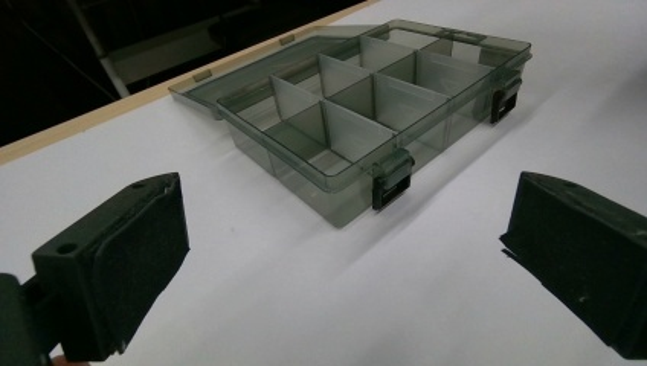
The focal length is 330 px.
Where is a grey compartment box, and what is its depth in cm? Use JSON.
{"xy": [344, 110], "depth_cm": 20.4}
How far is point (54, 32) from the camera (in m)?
1.34
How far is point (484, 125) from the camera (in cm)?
24.2
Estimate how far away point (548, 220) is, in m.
0.07
